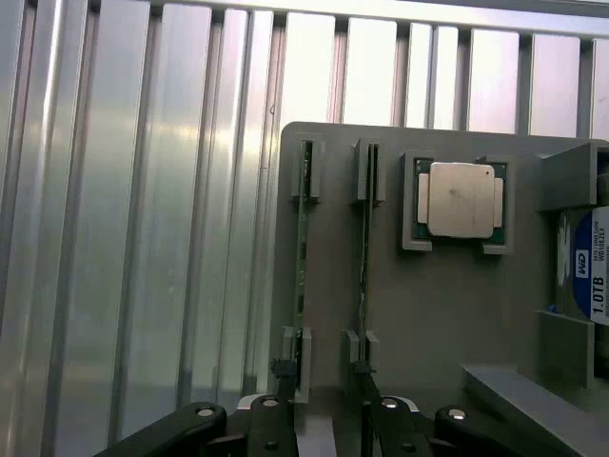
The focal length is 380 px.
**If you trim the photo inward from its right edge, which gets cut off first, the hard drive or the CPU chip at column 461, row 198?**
the hard drive

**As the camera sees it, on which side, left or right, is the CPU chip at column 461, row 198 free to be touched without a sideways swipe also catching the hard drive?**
left

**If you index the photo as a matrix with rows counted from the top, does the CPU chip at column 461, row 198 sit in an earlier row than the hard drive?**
yes

